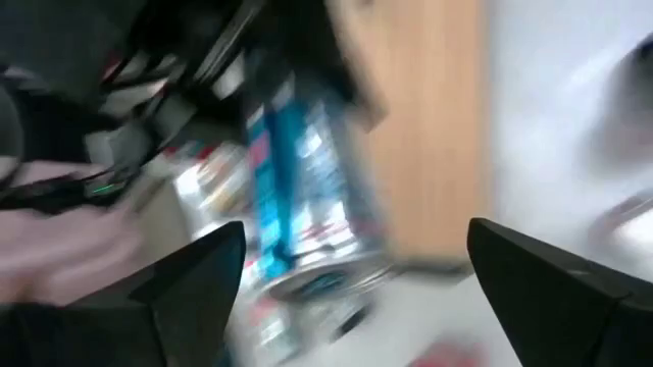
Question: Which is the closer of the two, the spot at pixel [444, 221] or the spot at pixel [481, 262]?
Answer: spot at pixel [481, 262]

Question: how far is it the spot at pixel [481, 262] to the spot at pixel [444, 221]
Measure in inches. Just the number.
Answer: 10.3

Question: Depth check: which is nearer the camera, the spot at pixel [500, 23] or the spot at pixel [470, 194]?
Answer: spot at pixel [470, 194]

